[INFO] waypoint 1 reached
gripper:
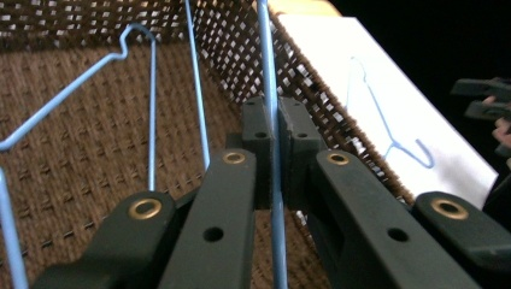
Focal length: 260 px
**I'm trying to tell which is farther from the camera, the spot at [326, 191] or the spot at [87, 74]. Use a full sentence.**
Comparing how far the spot at [326, 191] and the spot at [87, 74] are from the camera, the farther is the spot at [87, 74].

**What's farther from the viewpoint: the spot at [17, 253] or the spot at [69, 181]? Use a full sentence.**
Of the spot at [17, 253] and the spot at [69, 181], the one sitting further away is the spot at [69, 181].

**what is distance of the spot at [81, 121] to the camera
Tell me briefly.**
The spot at [81, 121] is at a depth of 22.3 cm.

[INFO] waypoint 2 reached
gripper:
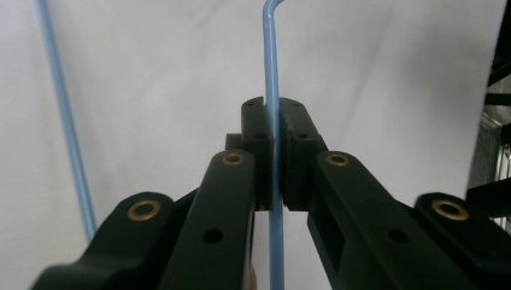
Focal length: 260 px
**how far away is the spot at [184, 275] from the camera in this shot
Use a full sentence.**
From the viewpoint of this photo, the spot at [184, 275] is 4.3 cm away.

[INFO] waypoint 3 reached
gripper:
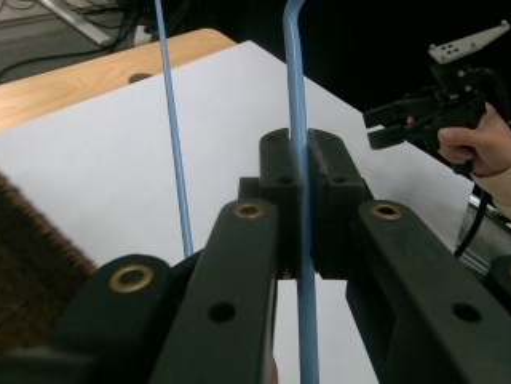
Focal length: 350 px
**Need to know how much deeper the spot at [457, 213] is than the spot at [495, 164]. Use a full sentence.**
In this image, the spot at [457, 213] is behind the spot at [495, 164] by roughly 11.9 cm.

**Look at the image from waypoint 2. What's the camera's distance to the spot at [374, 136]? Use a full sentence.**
The camera's distance to the spot at [374, 136] comes out to 19.0 cm.

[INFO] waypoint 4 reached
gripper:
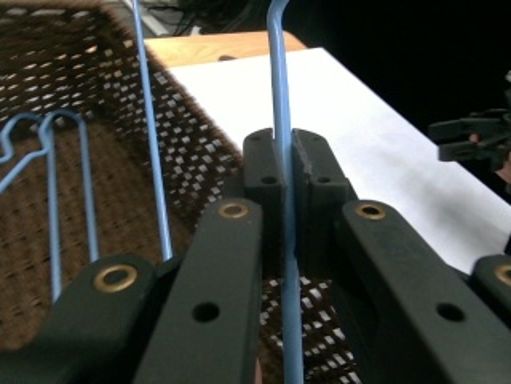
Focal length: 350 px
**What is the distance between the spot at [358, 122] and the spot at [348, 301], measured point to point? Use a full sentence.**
The straight-line distance between the spot at [358, 122] and the spot at [348, 301] is 56.2 cm.

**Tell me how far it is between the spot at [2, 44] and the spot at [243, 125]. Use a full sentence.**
Measured in 3D, the distance from the spot at [2, 44] to the spot at [243, 125] is 26.9 cm.

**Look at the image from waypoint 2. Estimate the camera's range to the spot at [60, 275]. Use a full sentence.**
The z-distance from the camera to the spot at [60, 275] is 4.1 cm.

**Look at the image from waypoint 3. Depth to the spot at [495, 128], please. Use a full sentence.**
Relative to the camera, the spot at [495, 128] sits at a depth of 37.5 cm.

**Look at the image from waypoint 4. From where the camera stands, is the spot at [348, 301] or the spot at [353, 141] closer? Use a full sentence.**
Comparing how far the spot at [348, 301] and the spot at [353, 141] are from the camera, the nearer is the spot at [348, 301].

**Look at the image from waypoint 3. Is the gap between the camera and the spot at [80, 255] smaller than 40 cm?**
Yep

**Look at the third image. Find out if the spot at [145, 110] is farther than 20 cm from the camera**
Yep

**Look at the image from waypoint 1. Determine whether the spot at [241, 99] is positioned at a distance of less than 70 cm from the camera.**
Yep

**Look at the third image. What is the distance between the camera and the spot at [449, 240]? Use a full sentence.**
As far as I can tell, the spot at [449, 240] is 46.4 cm from the camera.

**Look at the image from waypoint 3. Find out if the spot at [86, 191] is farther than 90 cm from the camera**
Nope

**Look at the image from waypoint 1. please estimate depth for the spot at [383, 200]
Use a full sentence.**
Looking through the camera, the spot at [383, 200] is about 6.3 cm away.

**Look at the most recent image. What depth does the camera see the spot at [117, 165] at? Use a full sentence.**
The spot at [117, 165] has a depth from the camera of 33.9 cm.

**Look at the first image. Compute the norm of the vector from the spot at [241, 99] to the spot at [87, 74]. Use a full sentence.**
The straight-line distance between the spot at [241, 99] and the spot at [87, 74] is 15.1 cm.

